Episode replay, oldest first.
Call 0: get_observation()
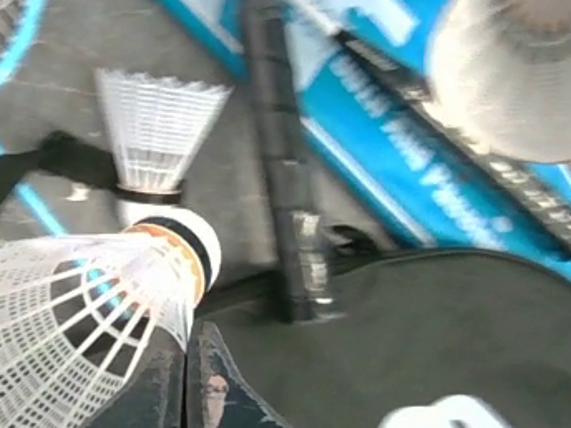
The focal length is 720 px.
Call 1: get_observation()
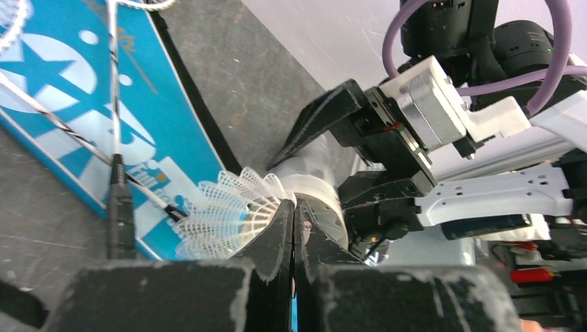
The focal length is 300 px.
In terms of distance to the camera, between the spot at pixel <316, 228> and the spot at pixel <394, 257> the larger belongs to the spot at pixel <394, 257>.
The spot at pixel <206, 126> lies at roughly 17.4 in from the camera.
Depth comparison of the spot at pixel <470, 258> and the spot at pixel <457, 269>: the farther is the spot at pixel <470, 258>.
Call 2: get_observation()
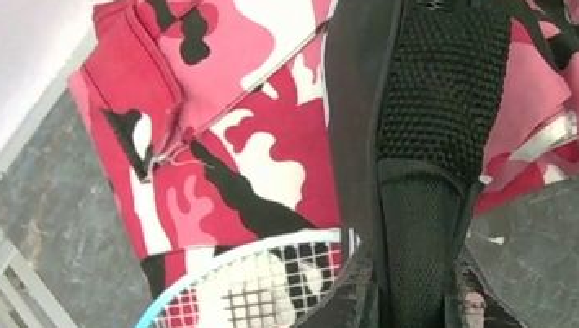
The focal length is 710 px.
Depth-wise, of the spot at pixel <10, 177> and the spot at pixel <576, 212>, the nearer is the spot at pixel <576, 212>.
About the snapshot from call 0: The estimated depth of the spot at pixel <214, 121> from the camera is 15.2 in.
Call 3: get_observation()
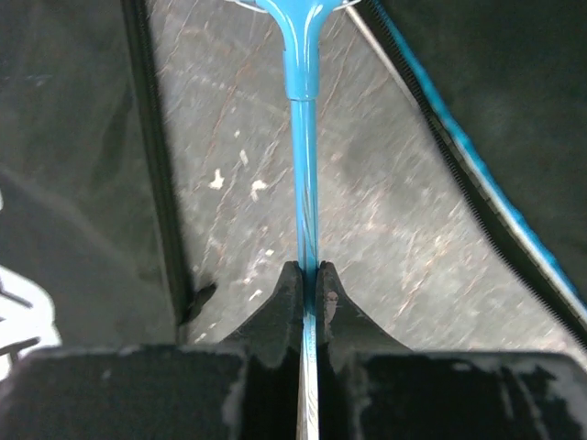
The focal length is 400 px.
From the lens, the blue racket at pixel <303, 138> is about 4.3 in away.
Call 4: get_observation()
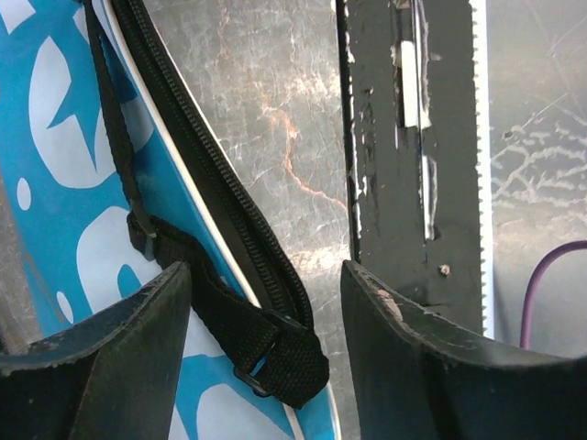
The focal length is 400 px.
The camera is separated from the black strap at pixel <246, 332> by 5.2 in.
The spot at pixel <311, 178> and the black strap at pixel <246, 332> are 8.2 in apart.
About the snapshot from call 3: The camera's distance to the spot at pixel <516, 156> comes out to 7.1 in.
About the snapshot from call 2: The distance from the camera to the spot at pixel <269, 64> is 16.5 in.
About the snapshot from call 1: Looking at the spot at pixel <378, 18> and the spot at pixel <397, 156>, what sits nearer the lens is the spot at pixel <397, 156>.
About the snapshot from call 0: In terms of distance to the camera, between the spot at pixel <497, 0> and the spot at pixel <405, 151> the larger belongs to the spot at pixel <405, 151>.
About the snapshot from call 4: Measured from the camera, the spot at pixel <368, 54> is 13.0 in away.
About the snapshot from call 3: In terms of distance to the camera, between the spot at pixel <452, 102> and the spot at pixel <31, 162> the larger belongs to the spot at pixel <31, 162>.
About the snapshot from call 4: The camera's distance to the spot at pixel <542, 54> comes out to 14.3 in.
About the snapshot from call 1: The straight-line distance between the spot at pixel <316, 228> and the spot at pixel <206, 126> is 14.9 in.
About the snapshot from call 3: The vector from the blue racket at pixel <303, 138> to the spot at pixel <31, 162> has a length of 6.6 in.
